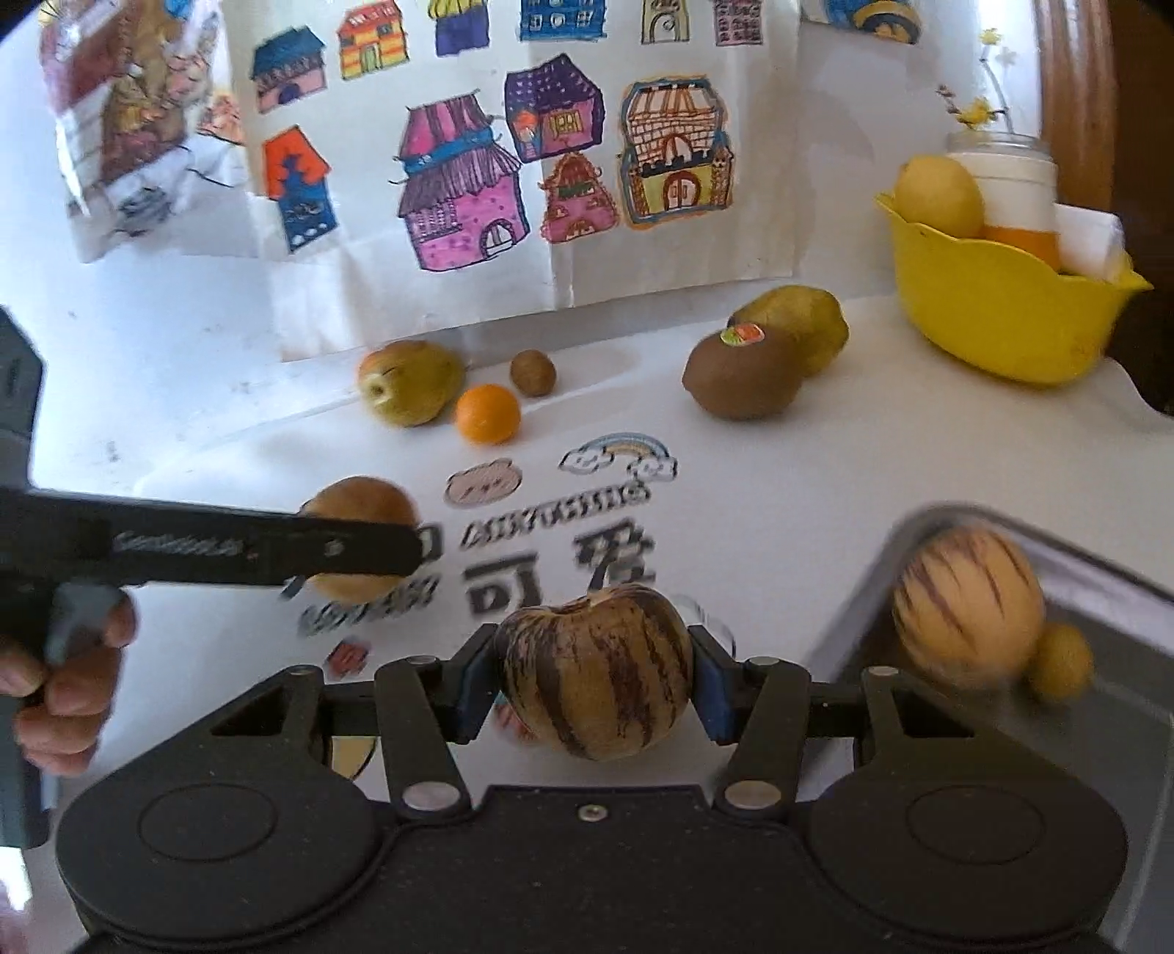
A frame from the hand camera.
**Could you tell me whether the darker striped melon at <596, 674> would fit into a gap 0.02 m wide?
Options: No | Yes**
No

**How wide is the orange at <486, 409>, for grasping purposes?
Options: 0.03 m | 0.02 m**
0.03 m

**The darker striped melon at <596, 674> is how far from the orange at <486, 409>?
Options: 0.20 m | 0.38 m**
0.20 m

